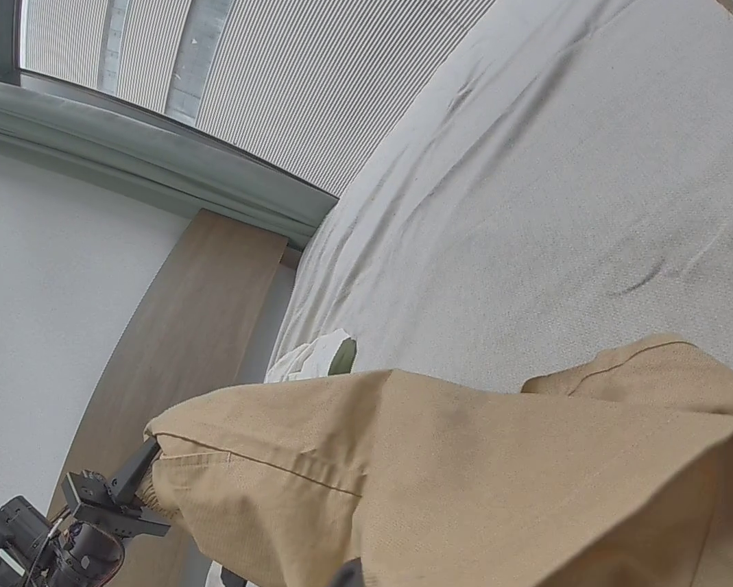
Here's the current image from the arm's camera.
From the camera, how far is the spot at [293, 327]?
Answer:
About 102.0 cm from the camera.
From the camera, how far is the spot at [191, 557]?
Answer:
About 71.5 cm from the camera.
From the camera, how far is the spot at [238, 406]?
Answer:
About 22.1 cm from the camera.
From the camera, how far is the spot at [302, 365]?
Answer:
About 61.0 cm from the camera.
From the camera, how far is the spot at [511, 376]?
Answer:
About 22.2 cm from the camera.
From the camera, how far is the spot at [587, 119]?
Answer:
About 26.0 cm from the camera.
